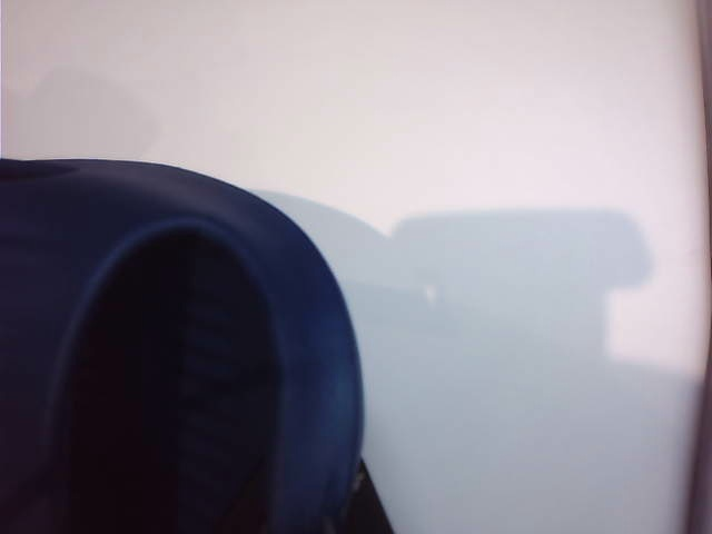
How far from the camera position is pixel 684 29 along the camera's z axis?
0.173 meters

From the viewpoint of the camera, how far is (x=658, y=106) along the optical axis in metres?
0.169

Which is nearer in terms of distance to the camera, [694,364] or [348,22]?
[694,364]

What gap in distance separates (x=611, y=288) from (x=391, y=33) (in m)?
0.134

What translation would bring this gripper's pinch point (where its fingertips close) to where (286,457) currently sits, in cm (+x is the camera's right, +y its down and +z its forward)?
(-0.4, -0.4, -0.7)

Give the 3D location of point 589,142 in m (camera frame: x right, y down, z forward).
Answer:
(0.077, -0.042, 0.173)

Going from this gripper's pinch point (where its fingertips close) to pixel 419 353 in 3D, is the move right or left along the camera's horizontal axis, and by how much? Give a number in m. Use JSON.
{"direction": "right", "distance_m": 0.029}

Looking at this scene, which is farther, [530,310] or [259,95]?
[259,95]

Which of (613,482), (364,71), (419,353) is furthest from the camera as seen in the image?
(364,71)

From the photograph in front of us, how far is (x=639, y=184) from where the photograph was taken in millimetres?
165

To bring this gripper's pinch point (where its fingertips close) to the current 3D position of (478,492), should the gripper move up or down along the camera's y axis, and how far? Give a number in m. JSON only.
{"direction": "down", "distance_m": 0.032}

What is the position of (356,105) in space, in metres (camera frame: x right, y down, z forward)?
(-0.002, -0.066, 0.207)

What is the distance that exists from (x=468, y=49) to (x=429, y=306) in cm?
10.2

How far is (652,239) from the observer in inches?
6.27

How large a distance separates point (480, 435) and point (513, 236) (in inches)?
2.62

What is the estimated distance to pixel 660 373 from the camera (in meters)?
0.149

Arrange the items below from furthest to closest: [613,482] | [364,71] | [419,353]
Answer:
[364,71]
[419,353]
[613,482]

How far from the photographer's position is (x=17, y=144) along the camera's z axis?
270 mm

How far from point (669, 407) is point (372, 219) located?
0.369 ft

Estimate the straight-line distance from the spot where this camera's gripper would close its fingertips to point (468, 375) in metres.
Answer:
0.083

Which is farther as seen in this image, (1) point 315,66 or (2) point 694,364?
(1) point 315,66

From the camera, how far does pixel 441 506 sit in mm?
158

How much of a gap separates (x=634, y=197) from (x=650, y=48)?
0.182 ft

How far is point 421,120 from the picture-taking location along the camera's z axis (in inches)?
7.72

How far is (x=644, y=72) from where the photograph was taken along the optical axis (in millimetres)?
174

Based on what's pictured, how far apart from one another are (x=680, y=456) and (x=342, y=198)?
0.452ft

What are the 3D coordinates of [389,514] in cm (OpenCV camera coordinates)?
(0.9, 8.0, 16.2)
